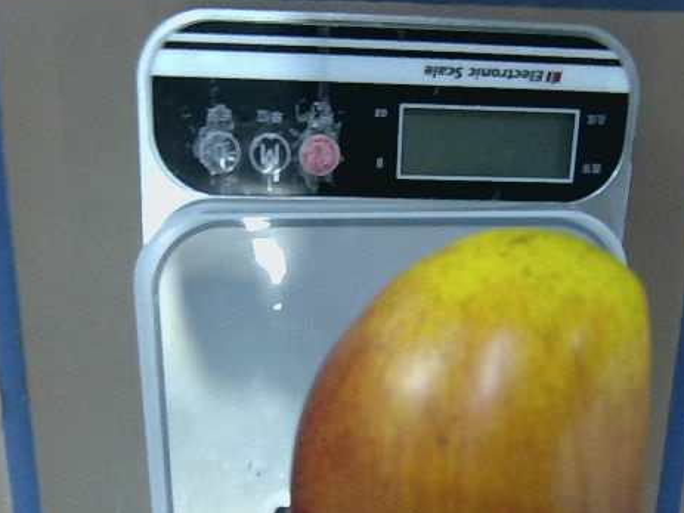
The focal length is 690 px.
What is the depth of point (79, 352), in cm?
23.7
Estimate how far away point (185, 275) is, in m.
0.230
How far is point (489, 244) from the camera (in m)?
0.119
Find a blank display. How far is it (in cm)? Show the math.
Pixel: (491, 145)
Endpoints: (397, 141), (575, 148)
Apparent size = √((575 − 397)² + (148 − 141)²) = 178 px
Physical size ≈ 5.9 cm
Distance from the camera = focal length × physical size ÷ apparent size = 690 × 5.9 ÷ 178 = 22.9 cm
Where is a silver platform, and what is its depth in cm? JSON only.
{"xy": [211, 407], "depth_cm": 24.4}
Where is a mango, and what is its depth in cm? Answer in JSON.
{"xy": [479, 451], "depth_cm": 10.3}
